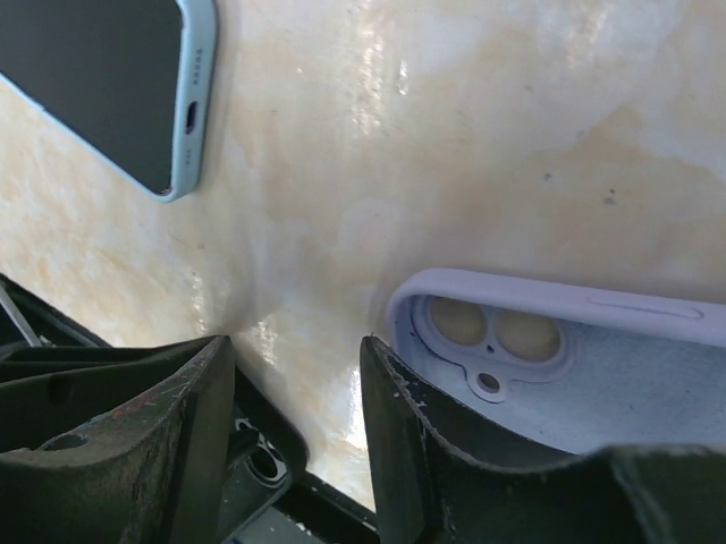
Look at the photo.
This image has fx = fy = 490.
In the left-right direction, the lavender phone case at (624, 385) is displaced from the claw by 7.3 cm to the right.
